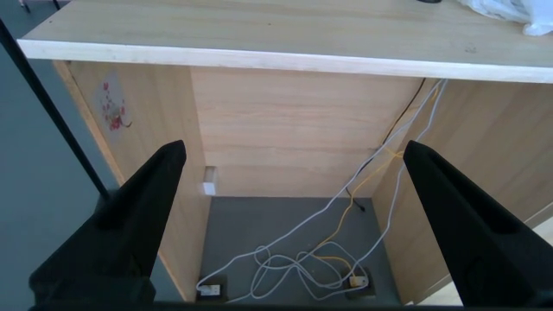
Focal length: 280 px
1. does the spot at pixel [312, 19] sit further than 20 cm away from the lens
(yes/no)
Yes.
2. Determine whether the spot at pixel [397, 215] is positioned at a distance of less than 200 cm from the camera. (yes/no)
Yes.
3. The spot at pixel [212, 103] — depth (cm)?
93.0 cm.
4. Which is more close to camera, the spot at pixel [202, 225] or the spot at pixel [494, 20]?
The spot at pixel [494, 20].
5. Need the farther of the spot at pixel [429, 29] and the spot at pixel [364, 222] from the camera.
The spot at pixel [364, 222].
6. Kindly provide the distance between the spot at pixel [364, 222] and the spot at pixel [397, 215]. Report lengths in cm.
18.7 cm.
